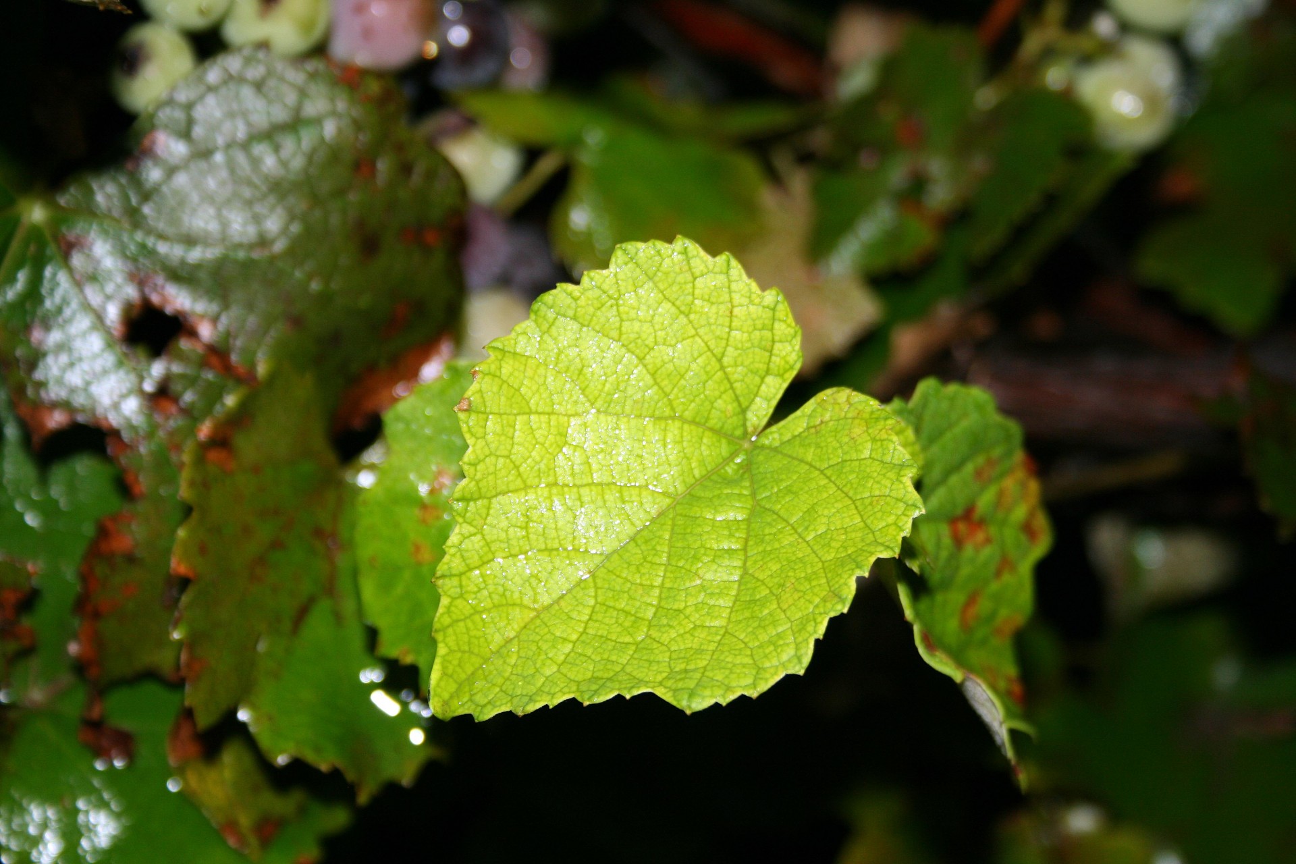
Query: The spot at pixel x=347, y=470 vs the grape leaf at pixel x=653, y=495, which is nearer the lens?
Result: The grape leaf at pixel x=653, y=495
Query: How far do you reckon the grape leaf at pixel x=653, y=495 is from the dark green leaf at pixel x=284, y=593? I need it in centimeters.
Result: 5.7 cm
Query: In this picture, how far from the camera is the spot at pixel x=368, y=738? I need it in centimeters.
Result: 19.1 cm
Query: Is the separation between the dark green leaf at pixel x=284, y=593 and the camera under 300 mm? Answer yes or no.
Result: Yes
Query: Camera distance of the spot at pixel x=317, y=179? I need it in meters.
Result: 0.206 m
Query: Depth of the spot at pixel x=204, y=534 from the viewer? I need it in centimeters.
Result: 18.1 cm
